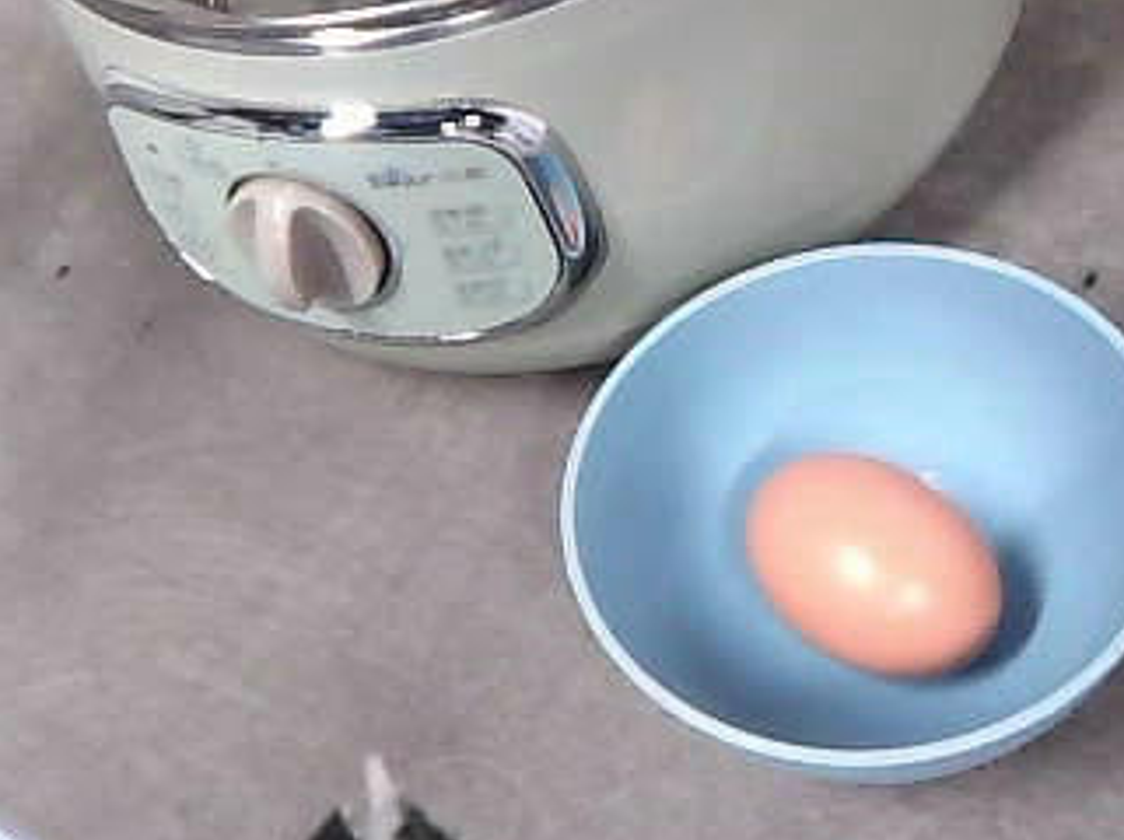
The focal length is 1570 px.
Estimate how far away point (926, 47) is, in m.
0.352
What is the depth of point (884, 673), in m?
0.340
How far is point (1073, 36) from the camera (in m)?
0.424
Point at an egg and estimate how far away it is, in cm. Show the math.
Location: (866, 565)
Opposite edges: (764, 479), (978, 650)
Size in the image = sqrt((978 - 764)**2 + (650 - 479)**2) = 274 px
True size ~ 5.8 cm
Depth = focal length * true size / size in the image = 1570 * 5.8 / 274 = 33.2 cm
